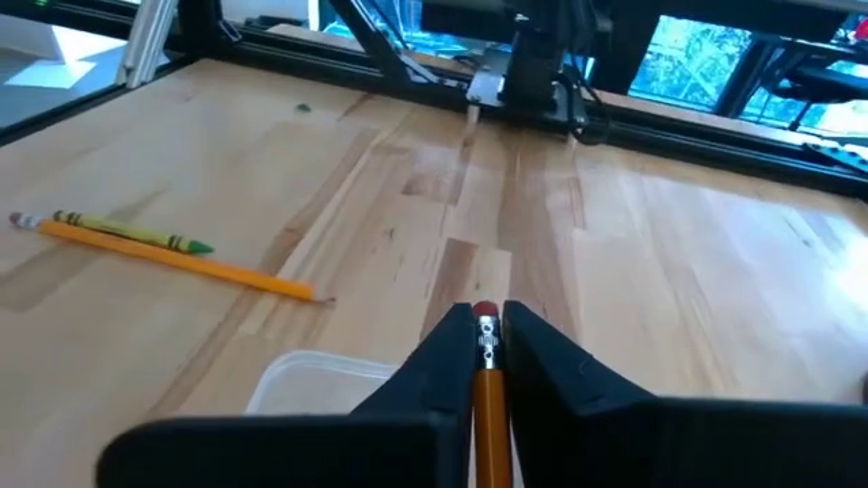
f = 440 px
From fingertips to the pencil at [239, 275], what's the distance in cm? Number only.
17.8
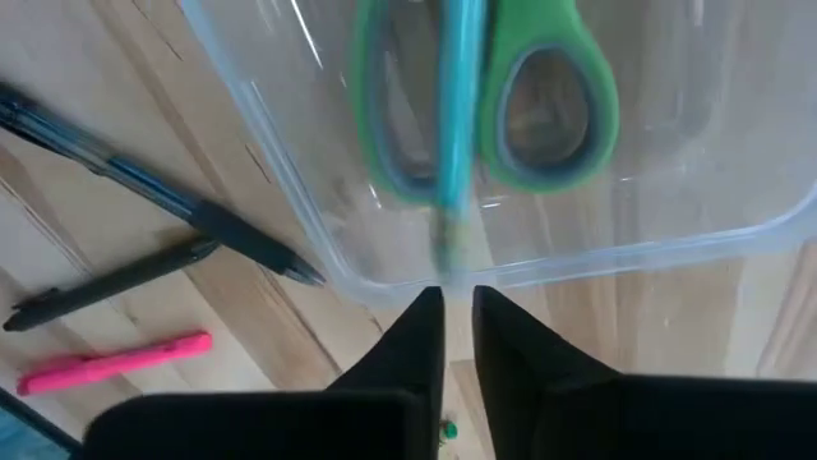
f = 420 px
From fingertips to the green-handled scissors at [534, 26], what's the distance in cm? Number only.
6.8
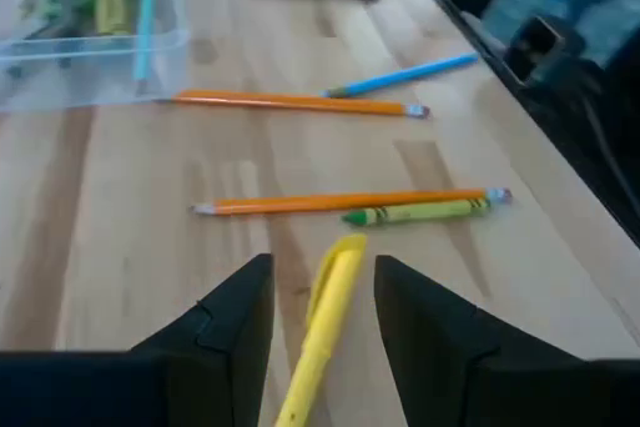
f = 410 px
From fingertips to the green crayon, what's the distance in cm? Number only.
13.7
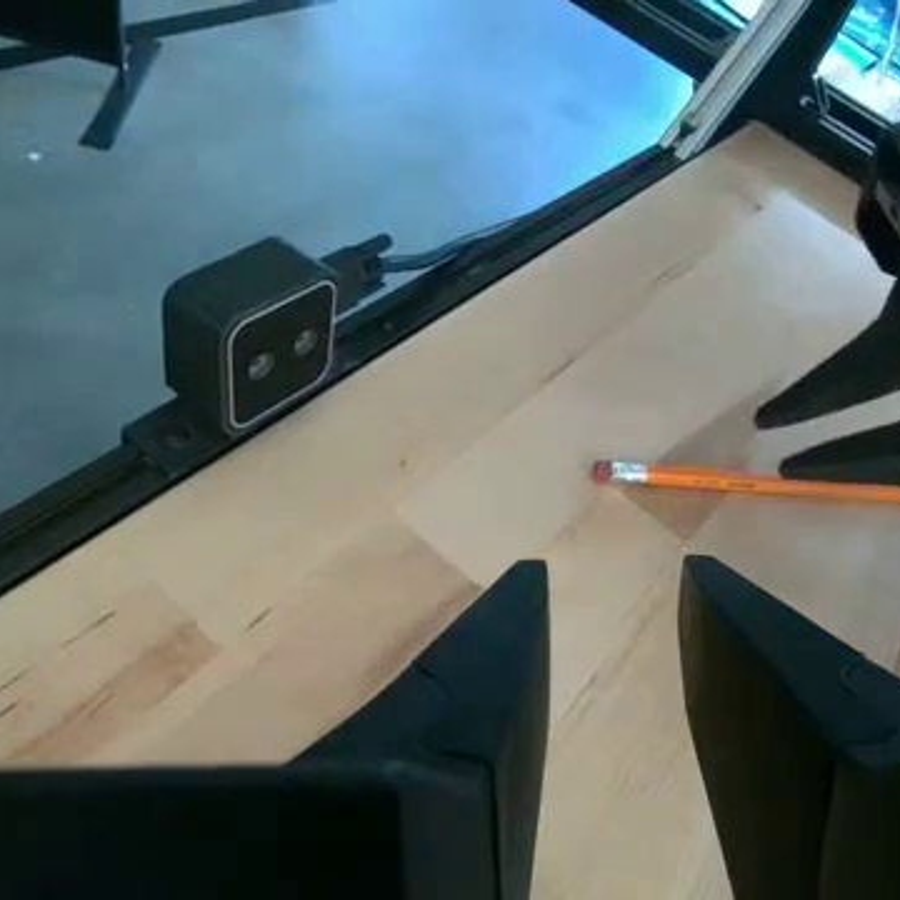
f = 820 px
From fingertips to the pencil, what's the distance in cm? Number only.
19.6
